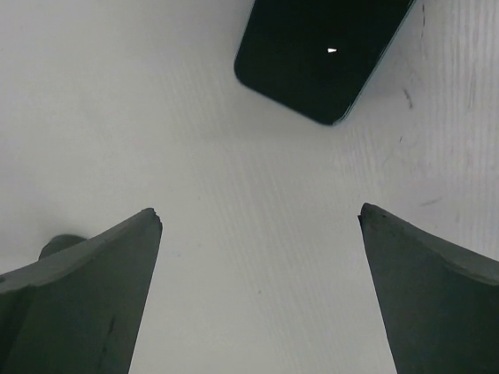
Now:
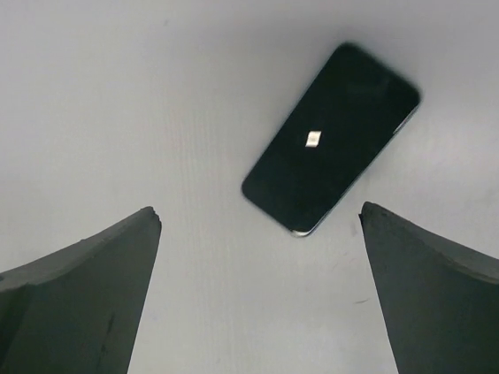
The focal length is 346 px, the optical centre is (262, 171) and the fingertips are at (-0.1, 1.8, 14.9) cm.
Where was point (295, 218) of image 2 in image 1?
[317, 105]
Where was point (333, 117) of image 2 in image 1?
out of view
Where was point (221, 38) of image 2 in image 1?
out of view
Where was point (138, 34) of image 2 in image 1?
out of view
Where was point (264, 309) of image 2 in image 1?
[301, 230]
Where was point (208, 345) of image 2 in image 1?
[243, 277]
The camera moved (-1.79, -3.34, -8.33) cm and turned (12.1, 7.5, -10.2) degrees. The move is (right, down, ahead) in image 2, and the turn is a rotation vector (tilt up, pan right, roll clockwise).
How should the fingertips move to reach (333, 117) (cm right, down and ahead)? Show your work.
Same point in image 1: out of view, so can't triangulate
Estimated depth ≈ 25.2 cm
Right of the camera = (x - centre x) * depth / focal length = (333 - 262) * 25.2 / 346 = 5.2 cm
Down from the camera = (y - centre y) * depth / focal length = (117 - 171) * 25.2 / 346 = -3.9 cm
From the fingertips = (right, down, depth) - fingertips = (5.2, -3.9, 25.2) - (-0.1, 1.8, 14.9) = (5.3, -5.7, 10.3) cm
Between the fingers? no
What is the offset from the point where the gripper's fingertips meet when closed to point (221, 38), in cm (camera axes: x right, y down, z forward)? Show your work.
Same point in image 1: out of view, so can't triangulate
Estimated depth ≈ 26.6 cm
Right of the camera = (x - centre x) * depth / focal length = (221 - 262) * 26.6 / 346 = -3.2 cm
Down from the camera = (y - centre y) * depth / focal length = (38 - 171) * 26.6 / 346 = -10.2 cm
From the fingertips = (right, down, depth) - fingertips = (-3.2, -10.2, 26.6) - (-0.1, 1.8, 14.9) = (-3.1, -12.0, 11.7) cm
Between the fingers? no
